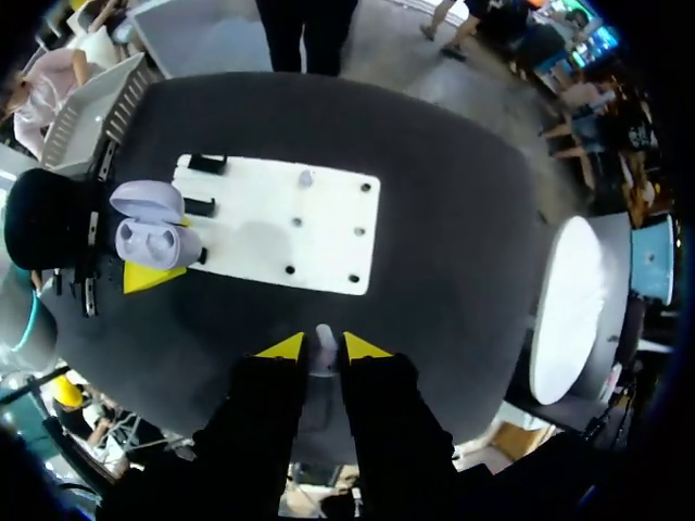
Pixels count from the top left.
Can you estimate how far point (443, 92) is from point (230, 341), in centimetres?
169.8

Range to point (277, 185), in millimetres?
284

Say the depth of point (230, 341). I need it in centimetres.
27.6

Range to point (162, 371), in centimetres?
25.8

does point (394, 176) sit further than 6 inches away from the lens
yes

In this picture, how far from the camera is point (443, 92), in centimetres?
112.1

